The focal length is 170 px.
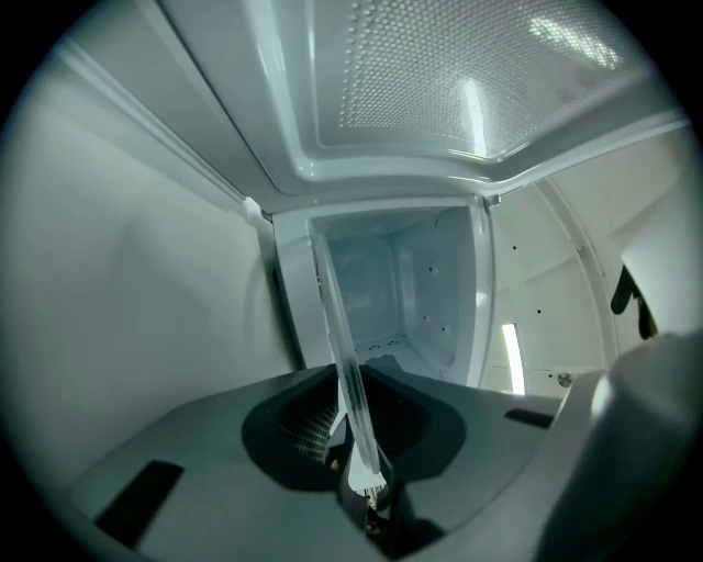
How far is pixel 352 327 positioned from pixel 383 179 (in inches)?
14.51

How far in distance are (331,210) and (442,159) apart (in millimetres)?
91

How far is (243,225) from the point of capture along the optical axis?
4.41 inches

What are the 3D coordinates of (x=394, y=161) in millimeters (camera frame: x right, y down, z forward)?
(27, -74, 87)

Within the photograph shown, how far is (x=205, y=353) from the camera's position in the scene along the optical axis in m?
0.057

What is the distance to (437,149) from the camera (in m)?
0.081

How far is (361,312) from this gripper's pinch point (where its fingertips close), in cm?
30.5

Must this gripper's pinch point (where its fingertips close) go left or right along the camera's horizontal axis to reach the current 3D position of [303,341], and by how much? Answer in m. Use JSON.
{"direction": "left", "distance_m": 0.050}

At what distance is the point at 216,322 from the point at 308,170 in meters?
0.093

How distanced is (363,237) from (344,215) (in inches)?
9.71

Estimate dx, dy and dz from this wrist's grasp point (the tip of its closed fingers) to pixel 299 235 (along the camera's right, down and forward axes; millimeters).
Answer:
(-50, -92, 20)

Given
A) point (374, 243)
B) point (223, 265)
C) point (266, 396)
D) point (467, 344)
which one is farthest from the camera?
point (374, 243)

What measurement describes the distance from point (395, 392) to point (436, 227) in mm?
223

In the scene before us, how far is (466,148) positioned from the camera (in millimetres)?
78

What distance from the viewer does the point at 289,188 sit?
0.086 metres

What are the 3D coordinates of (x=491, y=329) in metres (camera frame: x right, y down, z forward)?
(0.185, 0.062, 0.174)

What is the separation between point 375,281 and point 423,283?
12.4 centimetres

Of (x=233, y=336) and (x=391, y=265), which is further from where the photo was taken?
(x=391, y=265)

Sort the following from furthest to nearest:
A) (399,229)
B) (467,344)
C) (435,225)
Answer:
(399,229), (435,225), (467,344)

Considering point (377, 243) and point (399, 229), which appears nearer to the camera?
point (399, 229)

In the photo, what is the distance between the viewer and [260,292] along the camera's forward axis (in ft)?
0.421

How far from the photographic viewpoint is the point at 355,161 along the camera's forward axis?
0.273 feet

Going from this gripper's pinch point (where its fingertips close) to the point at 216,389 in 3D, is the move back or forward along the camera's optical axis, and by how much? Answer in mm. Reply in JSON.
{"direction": "back", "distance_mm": 54}

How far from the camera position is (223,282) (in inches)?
3.25

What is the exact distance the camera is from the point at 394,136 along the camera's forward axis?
6.9 cm

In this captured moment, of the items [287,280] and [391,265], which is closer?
[287,280]

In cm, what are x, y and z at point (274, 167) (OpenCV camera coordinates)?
(-3.6, -5.4, 6.4)
